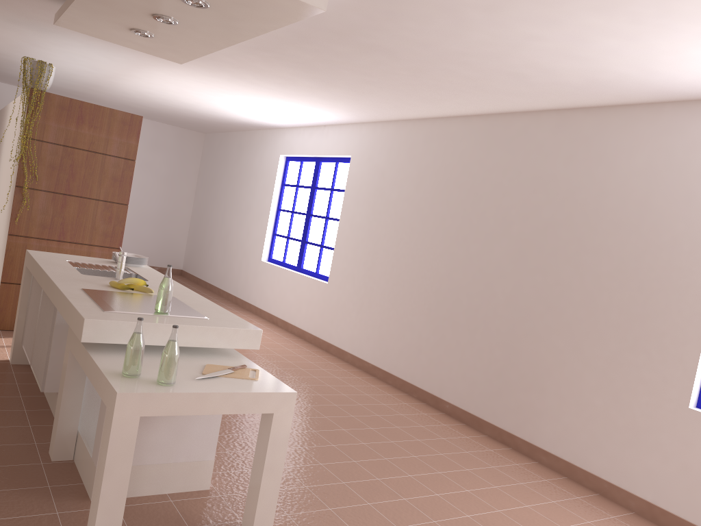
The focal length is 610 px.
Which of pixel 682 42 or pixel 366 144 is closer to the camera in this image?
pixel 682 42

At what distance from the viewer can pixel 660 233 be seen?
3728mm

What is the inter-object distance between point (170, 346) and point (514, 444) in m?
3.00

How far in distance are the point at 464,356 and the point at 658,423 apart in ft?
5.32

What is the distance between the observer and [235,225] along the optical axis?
355 inches

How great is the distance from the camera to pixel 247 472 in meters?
3.20

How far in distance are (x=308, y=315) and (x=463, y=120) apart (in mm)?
2923

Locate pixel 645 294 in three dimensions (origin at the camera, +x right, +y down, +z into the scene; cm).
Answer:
(183, 19, 377)

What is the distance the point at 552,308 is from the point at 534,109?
151cm

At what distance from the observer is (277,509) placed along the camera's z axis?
113 inches

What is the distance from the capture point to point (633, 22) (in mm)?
2715

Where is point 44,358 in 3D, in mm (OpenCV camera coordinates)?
(-1718, 537, 3411)

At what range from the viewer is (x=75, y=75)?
6.95 m

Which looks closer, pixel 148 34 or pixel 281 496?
pixel 281 496

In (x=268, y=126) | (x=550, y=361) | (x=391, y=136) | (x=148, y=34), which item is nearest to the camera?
(x=148, y=34)

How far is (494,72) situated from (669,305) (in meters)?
1.78

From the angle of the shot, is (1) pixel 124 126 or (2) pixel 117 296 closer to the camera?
(2) pixel 117 296

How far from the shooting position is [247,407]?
244 centimetres

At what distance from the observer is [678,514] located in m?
3.45

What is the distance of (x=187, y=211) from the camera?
10.6m

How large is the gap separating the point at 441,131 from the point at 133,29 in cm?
276

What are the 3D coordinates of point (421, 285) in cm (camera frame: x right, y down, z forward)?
(64, 21, 547)

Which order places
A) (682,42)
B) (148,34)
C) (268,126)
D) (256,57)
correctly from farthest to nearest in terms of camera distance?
(268,126)
(256,57)
(148,34)
(682,42)
